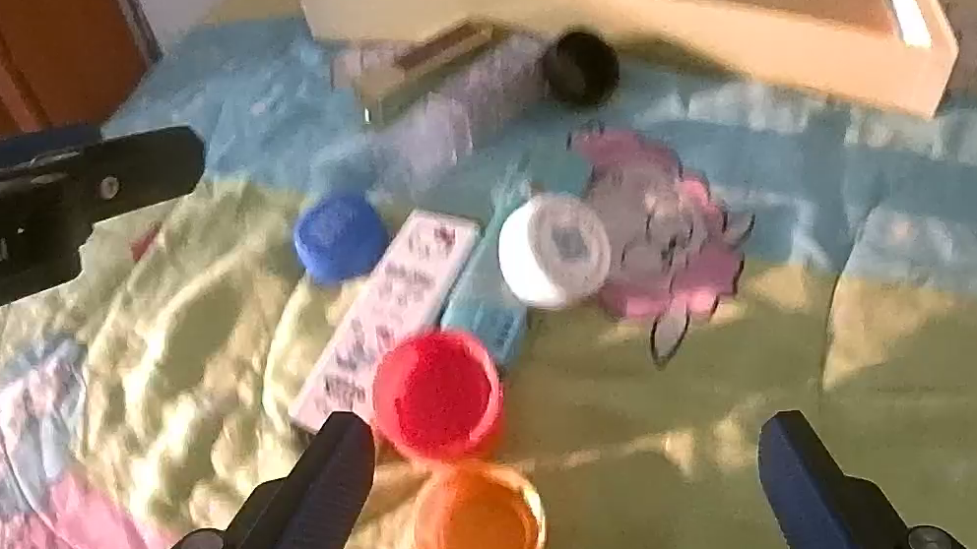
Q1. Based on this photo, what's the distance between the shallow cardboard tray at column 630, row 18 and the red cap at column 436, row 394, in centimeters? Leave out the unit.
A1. 16.5

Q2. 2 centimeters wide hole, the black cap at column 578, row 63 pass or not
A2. No

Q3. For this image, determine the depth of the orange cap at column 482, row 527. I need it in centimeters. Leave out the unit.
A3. 13.2

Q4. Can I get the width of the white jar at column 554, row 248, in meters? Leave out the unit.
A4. 0.032

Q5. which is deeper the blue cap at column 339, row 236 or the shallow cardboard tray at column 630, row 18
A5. shallow cardboard tray

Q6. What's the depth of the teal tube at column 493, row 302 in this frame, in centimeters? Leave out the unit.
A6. 16.2

